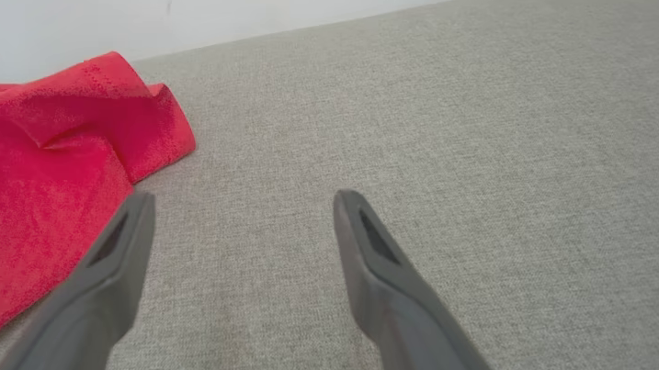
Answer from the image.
Looking at this photo, what's the depth of the surface at (552, 5)?
Answer:
36.3 centimeters
How far into the scene is the surface at (648, 143), counting from the camera?
Answer:
22.9 centimeters
What depth would a depth sensor at the camera report for the surface at (258, 344)?
Answer:
16.5 centimeters
